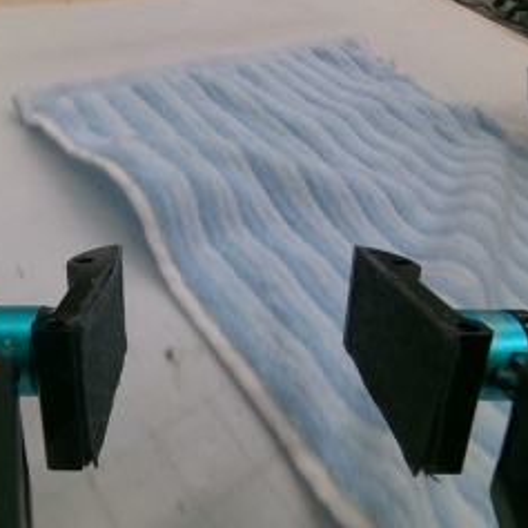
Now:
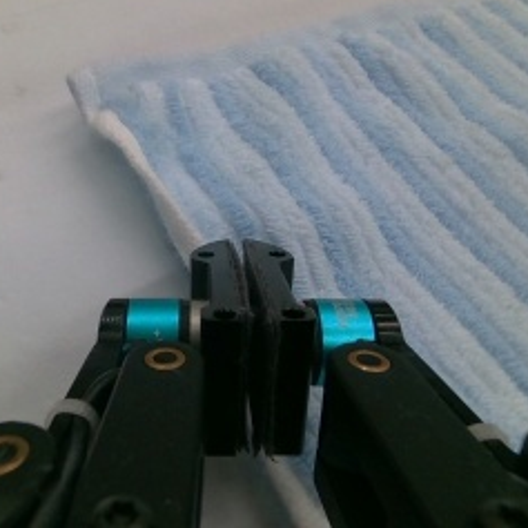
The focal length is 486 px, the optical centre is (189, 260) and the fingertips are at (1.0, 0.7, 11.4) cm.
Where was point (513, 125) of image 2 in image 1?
[291, 116]
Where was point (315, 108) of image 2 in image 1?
[173, 109]
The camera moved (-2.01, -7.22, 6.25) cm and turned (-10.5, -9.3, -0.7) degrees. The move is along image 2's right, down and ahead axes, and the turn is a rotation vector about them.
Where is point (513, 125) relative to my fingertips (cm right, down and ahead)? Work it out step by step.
In image 1: (291, 116)
Lens distortion: small
Corrected for the turn = (291, 116) rotated by (10.5, 9.3, 0.7) degrees = (392, 3)
Disparity in y = 3 − 125 = -122 px
Pixels from centre = 3 − 260 = -257 px
Depth = (focal length × move down − pixels from centre × move ahead) / disparity = (486 × (-7.22) − (-257) × 6.25) / (-122) = (-3508.92 − (-1606.25)) / (-122) = -1902.67 / (-122) = 15.6 cm
Right of the camera = (x − centre x) × depth / focal length = (513 − 189) × 15.6 / 486 = 10.4 cm
Down from the camera = (y − centre y) × depth / focal length = (125 − 260) × 15.6 / 486 = -4.3 cm
Offset = (right, down, depth) − fingertips = (10.4, -4.3, 15.6) − (1.0, 0.7, 11.4) = (9.4, -5.0, 4.2) cm
If I closed now, would that point be between the fingertips? no
